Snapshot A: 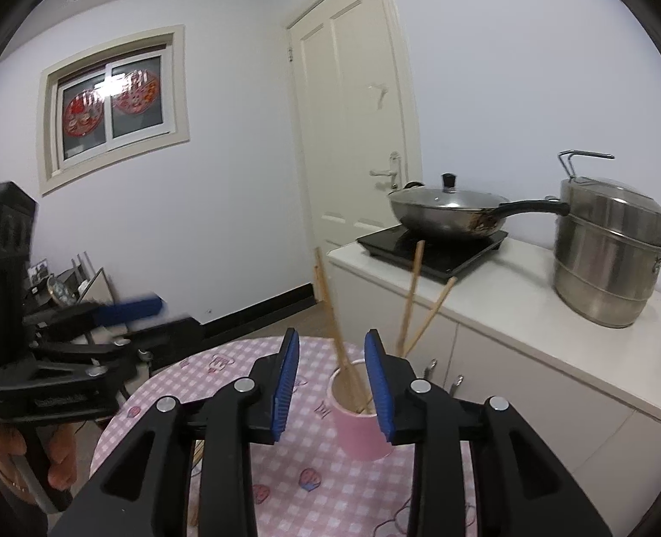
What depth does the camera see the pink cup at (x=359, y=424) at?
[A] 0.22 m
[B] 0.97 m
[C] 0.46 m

A

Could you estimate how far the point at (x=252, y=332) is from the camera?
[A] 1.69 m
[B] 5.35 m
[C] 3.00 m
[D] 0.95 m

A

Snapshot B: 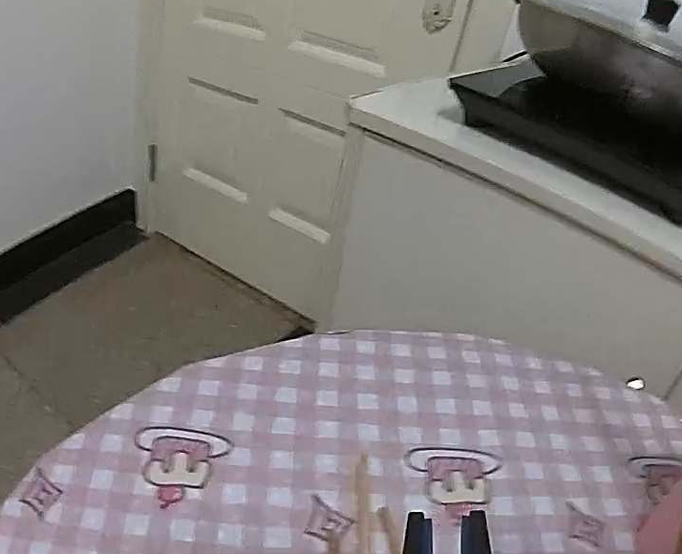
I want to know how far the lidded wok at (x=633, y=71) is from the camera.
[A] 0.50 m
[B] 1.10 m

A

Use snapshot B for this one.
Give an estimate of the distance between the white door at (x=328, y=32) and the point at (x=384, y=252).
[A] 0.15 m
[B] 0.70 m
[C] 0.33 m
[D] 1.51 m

B

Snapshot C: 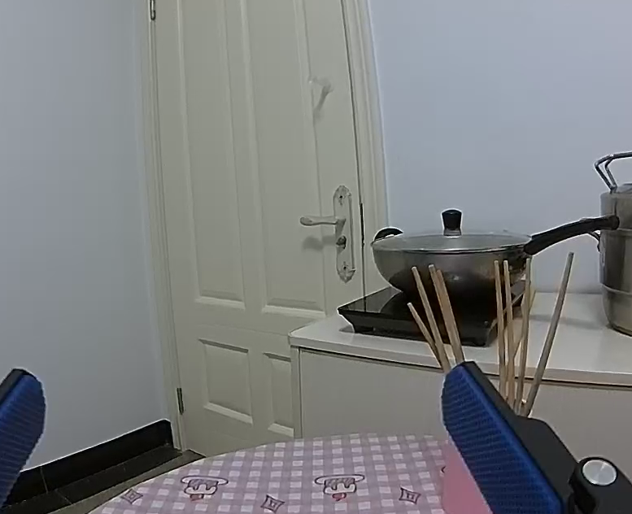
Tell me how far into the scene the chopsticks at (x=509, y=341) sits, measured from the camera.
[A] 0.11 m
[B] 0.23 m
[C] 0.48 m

C

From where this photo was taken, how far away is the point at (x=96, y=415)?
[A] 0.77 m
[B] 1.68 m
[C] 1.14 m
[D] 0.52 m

B

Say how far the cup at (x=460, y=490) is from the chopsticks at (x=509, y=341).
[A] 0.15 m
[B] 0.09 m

A

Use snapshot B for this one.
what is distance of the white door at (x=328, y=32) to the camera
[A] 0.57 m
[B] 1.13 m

B

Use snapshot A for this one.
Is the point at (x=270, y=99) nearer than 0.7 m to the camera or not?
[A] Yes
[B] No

B

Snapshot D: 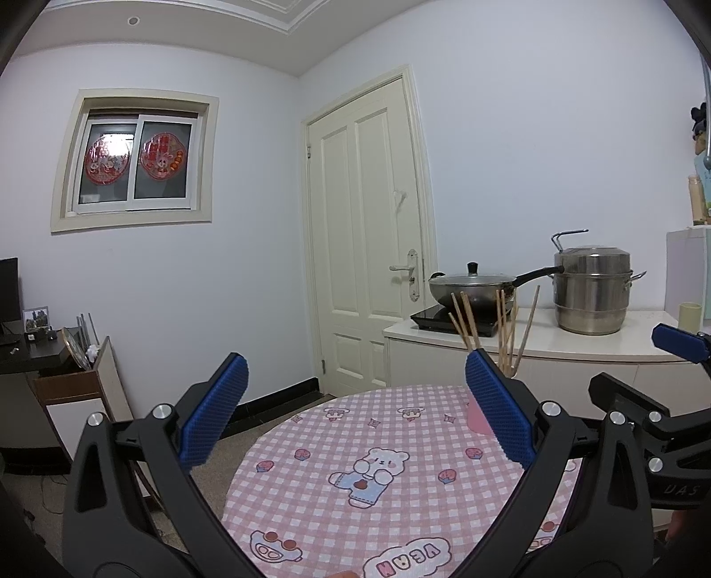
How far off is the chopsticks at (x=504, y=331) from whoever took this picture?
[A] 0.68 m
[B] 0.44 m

B

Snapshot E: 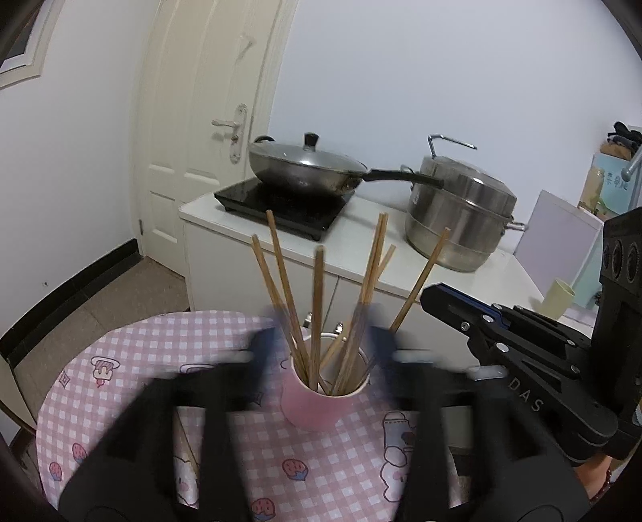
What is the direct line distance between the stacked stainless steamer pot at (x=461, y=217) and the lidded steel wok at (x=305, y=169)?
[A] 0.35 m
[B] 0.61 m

A

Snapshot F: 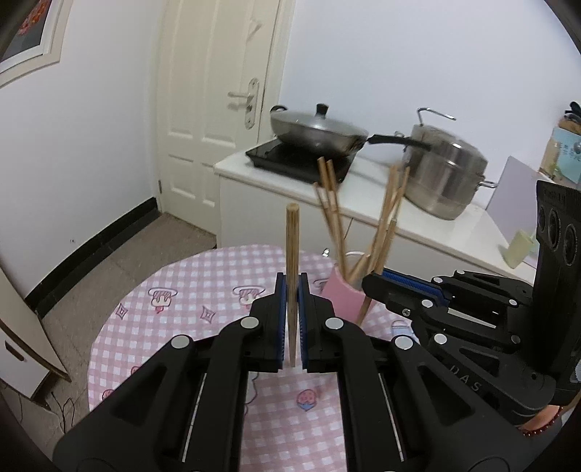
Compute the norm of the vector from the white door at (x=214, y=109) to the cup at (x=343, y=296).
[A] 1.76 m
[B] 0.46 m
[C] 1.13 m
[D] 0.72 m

C

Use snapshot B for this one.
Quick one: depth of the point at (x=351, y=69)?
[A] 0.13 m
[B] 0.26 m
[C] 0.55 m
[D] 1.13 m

D

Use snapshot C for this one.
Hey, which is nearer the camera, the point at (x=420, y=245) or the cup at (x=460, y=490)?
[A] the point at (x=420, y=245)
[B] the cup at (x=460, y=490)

B

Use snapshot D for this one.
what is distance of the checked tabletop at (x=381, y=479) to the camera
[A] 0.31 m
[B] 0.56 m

A

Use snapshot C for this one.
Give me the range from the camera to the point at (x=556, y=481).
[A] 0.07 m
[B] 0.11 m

A

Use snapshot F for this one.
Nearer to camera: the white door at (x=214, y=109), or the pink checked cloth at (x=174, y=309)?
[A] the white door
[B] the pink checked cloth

B

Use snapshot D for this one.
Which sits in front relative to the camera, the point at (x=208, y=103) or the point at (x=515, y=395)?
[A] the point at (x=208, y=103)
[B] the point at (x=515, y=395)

B

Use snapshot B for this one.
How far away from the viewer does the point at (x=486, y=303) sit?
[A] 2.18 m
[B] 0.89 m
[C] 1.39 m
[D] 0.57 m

D

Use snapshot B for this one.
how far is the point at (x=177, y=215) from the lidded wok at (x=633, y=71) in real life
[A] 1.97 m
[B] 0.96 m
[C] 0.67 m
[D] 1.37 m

D

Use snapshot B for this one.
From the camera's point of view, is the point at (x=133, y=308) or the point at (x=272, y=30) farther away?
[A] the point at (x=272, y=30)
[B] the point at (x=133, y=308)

B

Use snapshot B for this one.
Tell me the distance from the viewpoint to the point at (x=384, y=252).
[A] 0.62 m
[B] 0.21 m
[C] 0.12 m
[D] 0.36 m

A

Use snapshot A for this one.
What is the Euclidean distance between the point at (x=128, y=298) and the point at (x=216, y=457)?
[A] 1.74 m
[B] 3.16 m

A

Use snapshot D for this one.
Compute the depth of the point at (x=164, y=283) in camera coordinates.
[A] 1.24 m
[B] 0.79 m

A

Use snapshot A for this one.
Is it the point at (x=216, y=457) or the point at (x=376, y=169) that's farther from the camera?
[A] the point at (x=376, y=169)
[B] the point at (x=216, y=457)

A

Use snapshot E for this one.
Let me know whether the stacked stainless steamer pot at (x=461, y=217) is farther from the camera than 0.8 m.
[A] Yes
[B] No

B

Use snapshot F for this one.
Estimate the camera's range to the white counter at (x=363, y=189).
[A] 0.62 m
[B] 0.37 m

A

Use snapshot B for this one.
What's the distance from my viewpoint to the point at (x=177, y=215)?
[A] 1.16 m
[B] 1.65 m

B

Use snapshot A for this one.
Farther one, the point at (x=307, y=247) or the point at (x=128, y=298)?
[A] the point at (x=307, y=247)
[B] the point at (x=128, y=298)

A

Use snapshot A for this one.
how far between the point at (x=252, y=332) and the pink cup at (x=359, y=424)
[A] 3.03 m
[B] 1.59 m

B

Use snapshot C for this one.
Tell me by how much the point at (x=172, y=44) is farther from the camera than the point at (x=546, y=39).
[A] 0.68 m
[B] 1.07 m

A

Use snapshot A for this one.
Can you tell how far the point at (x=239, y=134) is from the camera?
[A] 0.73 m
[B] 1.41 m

B

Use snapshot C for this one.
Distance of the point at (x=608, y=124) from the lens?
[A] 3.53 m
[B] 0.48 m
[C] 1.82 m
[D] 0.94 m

D

